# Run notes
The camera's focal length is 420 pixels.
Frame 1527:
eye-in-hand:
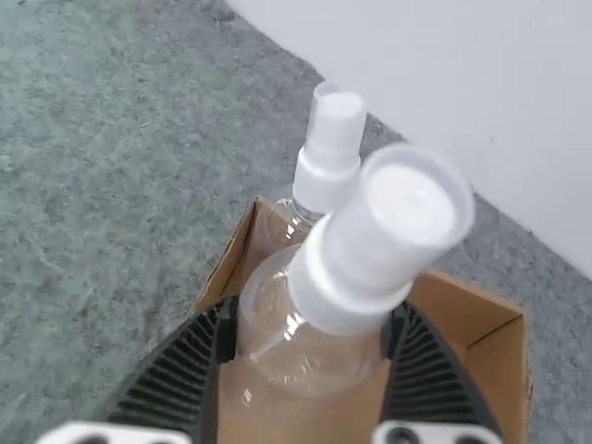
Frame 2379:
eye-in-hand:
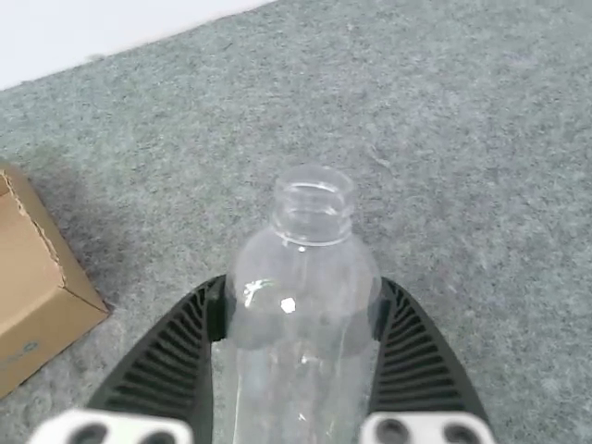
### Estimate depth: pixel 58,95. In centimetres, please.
It's 36.7 cm away.

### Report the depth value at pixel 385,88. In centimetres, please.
About 31.4 cm.

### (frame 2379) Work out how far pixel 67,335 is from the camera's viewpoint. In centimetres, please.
Estimated at 24.5 cm.

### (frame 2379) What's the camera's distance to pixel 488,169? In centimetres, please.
About 27.2 cm from the camera.

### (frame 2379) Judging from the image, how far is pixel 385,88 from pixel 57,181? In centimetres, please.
It's about 25.8 cm.

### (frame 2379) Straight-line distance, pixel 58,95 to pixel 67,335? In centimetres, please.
roughly 22.5 cm

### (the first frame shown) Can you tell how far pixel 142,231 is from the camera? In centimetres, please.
Depth: 27.0 cm.

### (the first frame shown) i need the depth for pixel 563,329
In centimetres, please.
About 31.8 cm from the camera.

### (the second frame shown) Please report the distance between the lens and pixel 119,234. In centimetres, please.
Estimated at 29.2 cm.

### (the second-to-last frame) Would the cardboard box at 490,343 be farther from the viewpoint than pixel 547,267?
no

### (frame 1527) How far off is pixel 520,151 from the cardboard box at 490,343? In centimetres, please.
Just about 15.9 cm.

